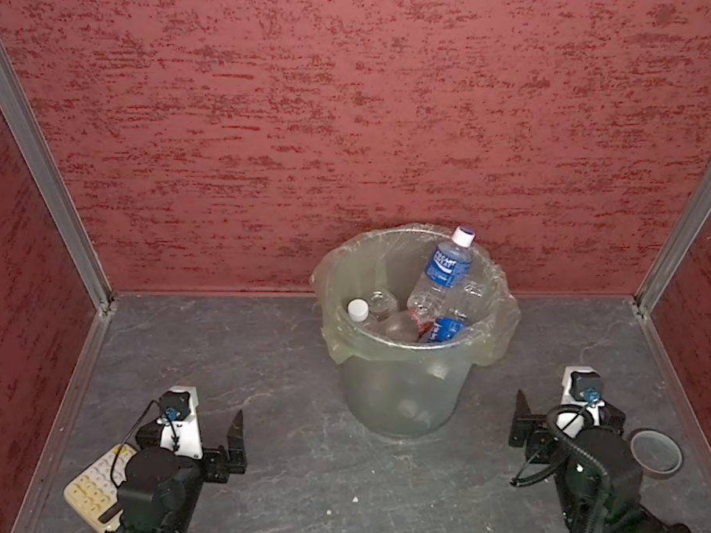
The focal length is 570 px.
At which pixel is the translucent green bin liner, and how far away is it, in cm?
(407, 289), 97.0 cm
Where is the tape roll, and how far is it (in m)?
(654, 453), 1.003 m
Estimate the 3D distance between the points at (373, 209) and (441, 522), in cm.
58.5
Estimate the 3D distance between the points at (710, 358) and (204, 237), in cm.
100.3
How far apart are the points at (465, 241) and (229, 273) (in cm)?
55.9
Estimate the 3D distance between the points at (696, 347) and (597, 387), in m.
0.590
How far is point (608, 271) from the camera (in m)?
1.216
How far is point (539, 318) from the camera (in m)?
1.208
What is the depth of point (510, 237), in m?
1.141
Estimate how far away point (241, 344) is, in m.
1.162
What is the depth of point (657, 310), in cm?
124.6
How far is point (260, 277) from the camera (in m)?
1.244
